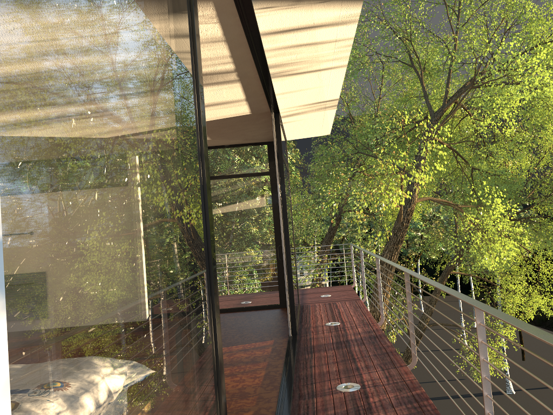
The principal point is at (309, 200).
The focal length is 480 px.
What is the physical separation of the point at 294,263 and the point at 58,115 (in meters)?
5.90

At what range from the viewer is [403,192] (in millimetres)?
9016

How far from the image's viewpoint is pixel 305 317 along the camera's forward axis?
6.17 m

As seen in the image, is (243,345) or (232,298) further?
(232,298)

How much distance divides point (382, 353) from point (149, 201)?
12.9ft

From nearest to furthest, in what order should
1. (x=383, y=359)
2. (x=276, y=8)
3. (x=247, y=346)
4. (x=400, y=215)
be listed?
(x=276, y=8), (x=383, y=359), (x=247, y=346), (x=400, y=215)

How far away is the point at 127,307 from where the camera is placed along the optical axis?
1.88ft

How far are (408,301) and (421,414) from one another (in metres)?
1.12

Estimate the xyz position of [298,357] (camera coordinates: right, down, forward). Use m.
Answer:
(-0.11, 1.43, 4.34)

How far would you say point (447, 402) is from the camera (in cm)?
2838

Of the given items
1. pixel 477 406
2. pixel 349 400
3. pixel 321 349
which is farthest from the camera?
pixel 477 406

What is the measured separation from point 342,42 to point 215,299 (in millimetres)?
3128

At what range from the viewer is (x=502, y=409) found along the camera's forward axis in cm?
206

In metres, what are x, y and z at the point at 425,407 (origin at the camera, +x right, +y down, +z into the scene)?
(0.73, 1.30, 2.99)

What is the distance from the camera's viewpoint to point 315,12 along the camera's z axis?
10.1 feet

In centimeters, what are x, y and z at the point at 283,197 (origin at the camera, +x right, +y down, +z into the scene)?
(-30, -3, 533)

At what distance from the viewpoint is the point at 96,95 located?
534 millimetres

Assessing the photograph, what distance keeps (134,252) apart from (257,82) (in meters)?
3.76

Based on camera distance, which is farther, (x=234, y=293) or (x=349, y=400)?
(x=234, y=293)

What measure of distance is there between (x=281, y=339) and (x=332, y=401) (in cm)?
195

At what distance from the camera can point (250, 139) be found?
6591 mm

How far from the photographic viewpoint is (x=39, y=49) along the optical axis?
421 mm

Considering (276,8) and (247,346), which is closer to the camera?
(276,8)
